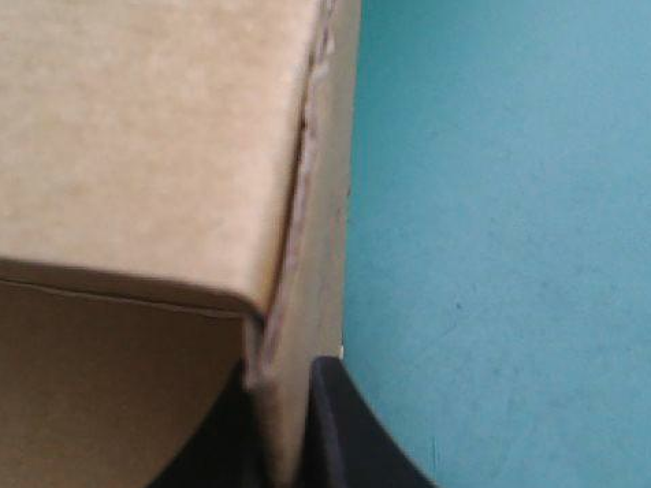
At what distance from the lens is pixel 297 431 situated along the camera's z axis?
0.10 meters

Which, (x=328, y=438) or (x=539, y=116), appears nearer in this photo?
(x=328, y=438)

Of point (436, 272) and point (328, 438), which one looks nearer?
point (328, 438)

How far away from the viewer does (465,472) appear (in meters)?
0.26

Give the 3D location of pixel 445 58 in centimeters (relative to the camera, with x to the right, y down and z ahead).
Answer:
(5.6, -8.7, 32.1)

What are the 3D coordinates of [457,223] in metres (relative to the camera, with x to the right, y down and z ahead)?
(0.056, -0.009, 0.290)

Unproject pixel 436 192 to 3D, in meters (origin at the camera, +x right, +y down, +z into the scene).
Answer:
(0.048, -0.023, 0.296)

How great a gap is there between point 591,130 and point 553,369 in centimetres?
10.7

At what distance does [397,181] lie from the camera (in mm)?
299

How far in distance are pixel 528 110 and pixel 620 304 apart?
0.09 meters

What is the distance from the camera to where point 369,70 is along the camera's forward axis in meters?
0.32

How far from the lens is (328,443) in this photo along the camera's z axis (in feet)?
0.29

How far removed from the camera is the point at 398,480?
0.269 ft

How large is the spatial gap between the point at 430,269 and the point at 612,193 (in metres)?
0.08

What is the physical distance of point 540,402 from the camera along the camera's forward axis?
263mm

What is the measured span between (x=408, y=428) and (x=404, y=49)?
0.573 feet

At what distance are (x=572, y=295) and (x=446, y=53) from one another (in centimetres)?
12.6

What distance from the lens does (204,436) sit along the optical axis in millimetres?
90

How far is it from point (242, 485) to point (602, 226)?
243mm

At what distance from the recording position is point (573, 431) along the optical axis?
0.26 metres

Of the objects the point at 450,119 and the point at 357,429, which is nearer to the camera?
the point at 357,429
